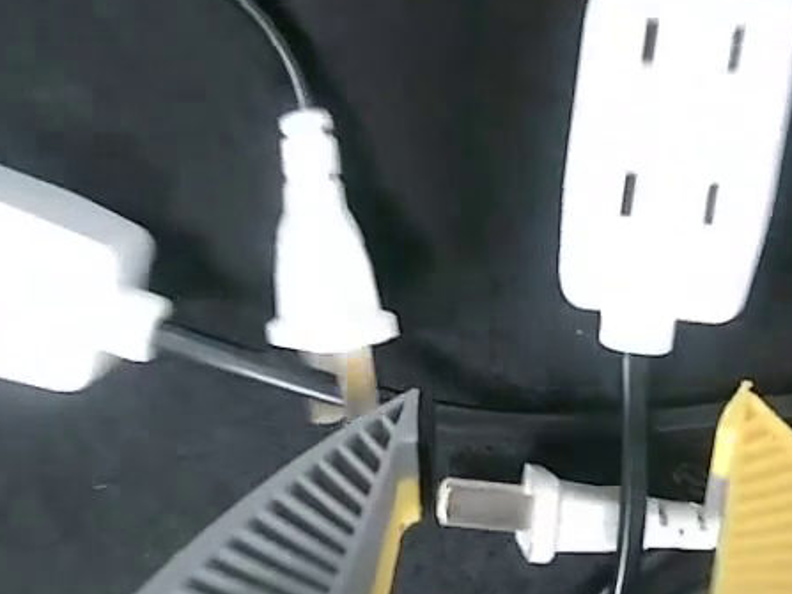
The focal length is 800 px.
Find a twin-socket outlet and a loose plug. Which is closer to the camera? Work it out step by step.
Twin-socket outlet: pixel (679, 142), depth ~ 11.7 cm
Loose plug: pixel (551, 515), depth ~ 14.2 cm
Depths: 11.7 < 14.2
Closer: twin-socket outlet
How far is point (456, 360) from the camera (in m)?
0.149
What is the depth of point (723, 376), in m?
0.147
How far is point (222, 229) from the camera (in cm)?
14.4
